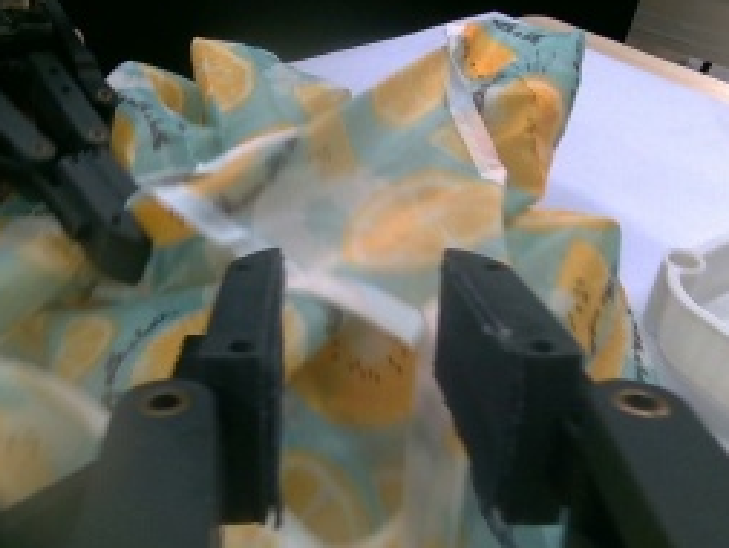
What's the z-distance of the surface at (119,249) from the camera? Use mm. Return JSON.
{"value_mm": 183}
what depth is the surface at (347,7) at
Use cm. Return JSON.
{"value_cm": 125.3}
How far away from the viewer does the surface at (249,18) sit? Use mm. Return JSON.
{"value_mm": 1153}
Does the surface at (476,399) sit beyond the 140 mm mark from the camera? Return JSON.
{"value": false}
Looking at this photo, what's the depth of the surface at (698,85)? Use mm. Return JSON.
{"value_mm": 524}
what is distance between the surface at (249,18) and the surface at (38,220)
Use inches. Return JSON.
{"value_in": 42.1}
